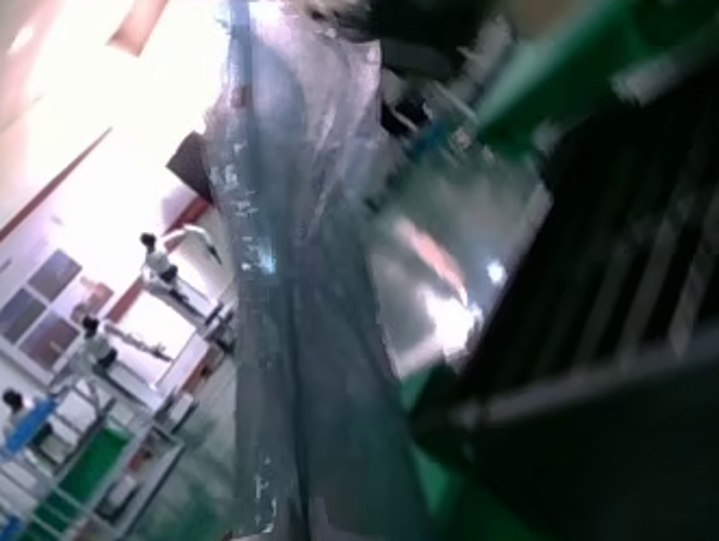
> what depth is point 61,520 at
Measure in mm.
6274 mm.
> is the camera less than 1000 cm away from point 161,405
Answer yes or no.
Yes.
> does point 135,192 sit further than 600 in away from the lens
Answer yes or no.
No.
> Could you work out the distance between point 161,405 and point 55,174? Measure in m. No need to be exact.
2.79 m.
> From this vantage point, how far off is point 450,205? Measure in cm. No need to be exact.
527 cm.
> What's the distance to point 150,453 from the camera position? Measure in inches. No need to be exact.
262 in.
